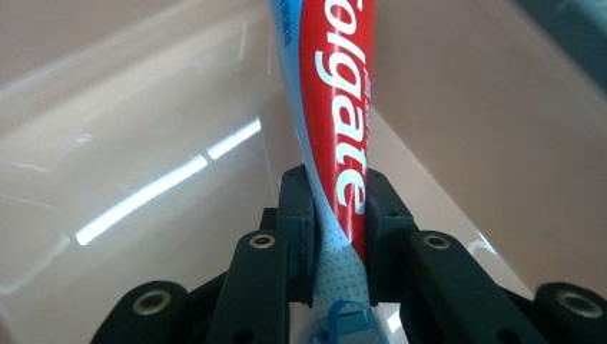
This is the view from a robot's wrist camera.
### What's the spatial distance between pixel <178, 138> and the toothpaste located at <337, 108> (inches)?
3.5 in

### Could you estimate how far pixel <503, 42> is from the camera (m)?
0.091 m

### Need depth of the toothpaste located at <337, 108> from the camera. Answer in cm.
8.1 cm

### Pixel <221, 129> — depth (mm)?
145 mm

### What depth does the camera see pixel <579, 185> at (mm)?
98 mm

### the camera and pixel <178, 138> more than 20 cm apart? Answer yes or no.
No

